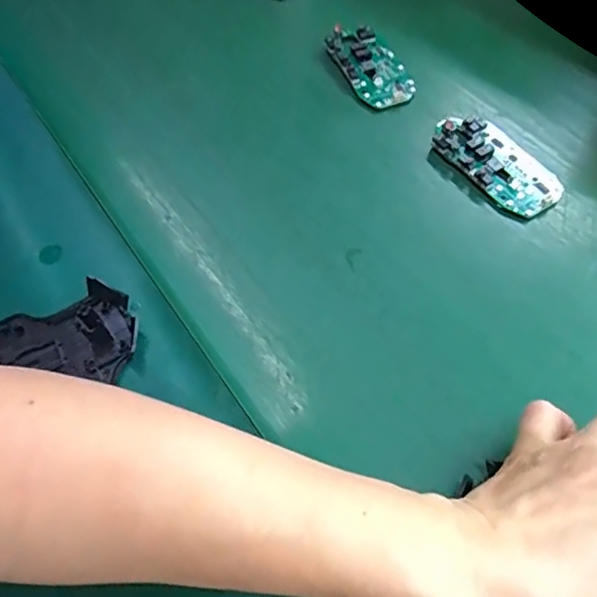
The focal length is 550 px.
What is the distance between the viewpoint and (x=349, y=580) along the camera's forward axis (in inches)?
7.00

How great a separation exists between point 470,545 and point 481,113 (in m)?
0.319

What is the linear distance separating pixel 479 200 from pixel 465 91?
0.112 m

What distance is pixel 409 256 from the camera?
348 millimetres

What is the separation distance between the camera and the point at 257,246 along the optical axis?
0.354 metres

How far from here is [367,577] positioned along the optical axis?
177 millimetres

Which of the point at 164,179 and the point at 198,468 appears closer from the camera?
the point at 198,468

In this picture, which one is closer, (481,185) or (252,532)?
(252,532)

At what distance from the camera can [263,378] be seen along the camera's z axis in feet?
1.002

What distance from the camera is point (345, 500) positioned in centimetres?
18.7

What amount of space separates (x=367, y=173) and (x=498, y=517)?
0.253 meters

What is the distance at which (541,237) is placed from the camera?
0.352 m

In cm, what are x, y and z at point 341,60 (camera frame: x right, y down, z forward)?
(3.4, -18.9, 43.6)

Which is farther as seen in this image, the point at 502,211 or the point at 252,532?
the point at 502,211

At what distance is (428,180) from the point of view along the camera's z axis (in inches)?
14.91

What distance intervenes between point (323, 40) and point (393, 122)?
0.328ft

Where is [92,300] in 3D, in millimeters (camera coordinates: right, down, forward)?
(-123, 1, 326)

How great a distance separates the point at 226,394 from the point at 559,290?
8.34 inches

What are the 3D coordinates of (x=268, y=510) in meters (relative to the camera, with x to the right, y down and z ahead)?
(-0.010, 0.069, 0.179)

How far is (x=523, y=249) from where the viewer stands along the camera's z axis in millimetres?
350

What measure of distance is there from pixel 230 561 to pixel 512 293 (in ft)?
0.788
